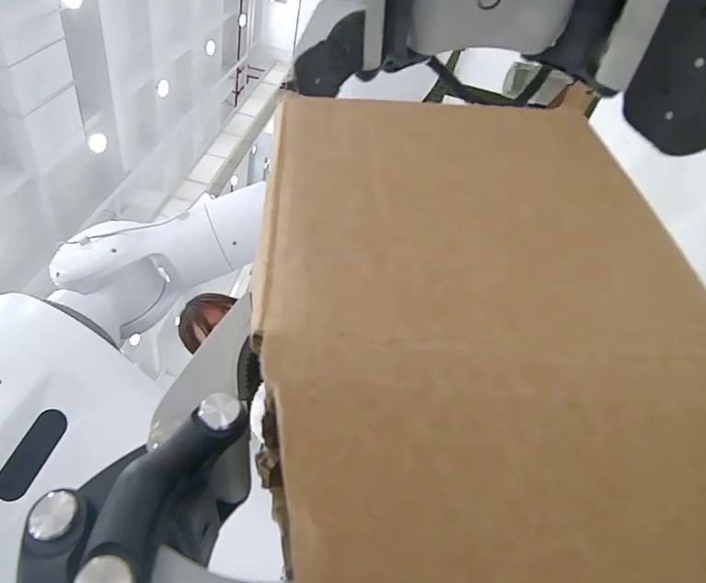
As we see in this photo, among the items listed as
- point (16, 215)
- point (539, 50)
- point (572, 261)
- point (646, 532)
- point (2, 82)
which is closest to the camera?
point (646, 532)

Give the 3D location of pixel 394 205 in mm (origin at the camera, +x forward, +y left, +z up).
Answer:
(83, -7, 16)

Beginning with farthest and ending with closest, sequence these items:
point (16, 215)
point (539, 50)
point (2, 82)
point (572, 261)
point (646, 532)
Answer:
1. point (16, 215)
2. point (2, 82)
3. point (539, 50)
4. point (572, 261)
5. point (646, 532)

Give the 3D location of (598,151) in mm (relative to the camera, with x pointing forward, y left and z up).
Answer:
(103, -54, 31)

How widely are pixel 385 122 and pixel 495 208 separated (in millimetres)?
36

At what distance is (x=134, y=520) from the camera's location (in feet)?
0.20

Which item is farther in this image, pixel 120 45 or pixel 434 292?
pixel 120 45

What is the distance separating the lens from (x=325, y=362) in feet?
0.19

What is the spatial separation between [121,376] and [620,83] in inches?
15.54

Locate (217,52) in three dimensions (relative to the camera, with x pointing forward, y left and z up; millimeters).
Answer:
(6346, 2078, 3648)

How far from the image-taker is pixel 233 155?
20.833 feet

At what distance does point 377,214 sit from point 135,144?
6.33 m

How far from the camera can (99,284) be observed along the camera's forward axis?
1.511ft

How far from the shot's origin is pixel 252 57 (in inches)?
266.85

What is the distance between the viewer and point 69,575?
0.06 m

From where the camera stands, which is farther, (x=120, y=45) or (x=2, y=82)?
(x=120, y=45)

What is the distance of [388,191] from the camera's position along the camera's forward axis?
0.09m

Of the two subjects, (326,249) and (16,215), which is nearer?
(326,249)

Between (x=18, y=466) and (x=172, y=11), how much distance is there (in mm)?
6583

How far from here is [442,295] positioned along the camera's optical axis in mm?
69

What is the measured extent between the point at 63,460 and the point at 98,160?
5.69m

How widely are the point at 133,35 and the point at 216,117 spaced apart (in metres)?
1.85

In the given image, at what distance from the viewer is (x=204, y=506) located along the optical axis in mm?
74
